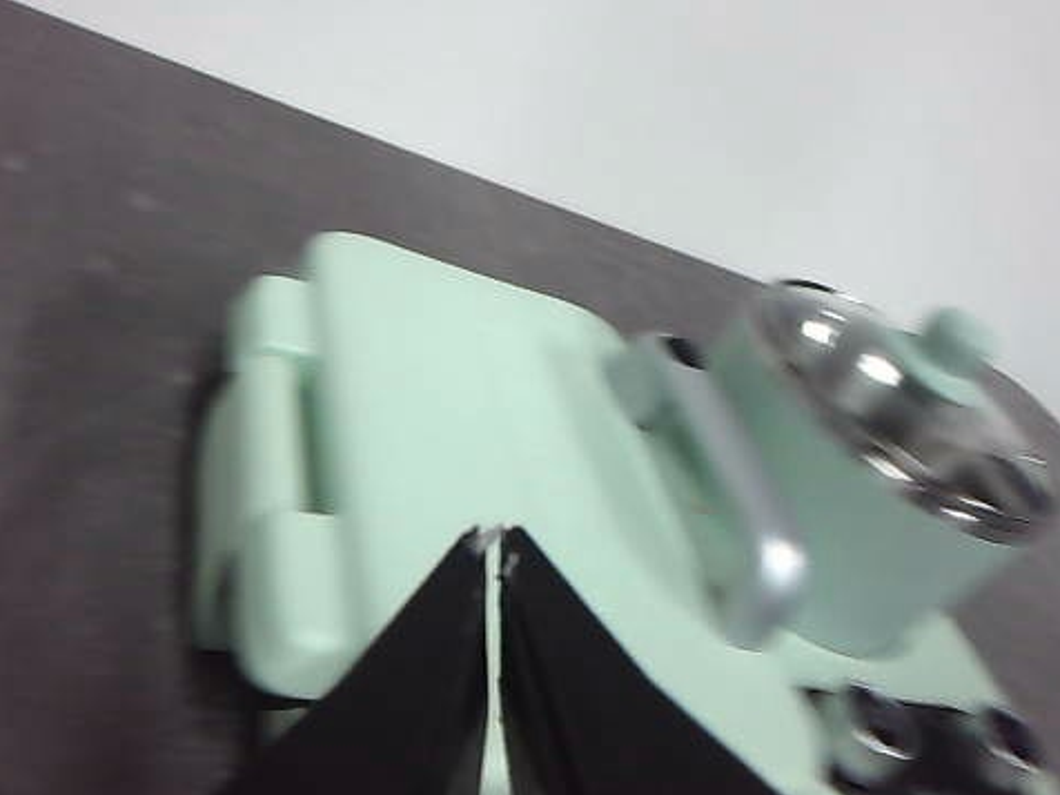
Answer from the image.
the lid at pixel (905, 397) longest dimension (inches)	5.8
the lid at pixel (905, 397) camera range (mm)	436
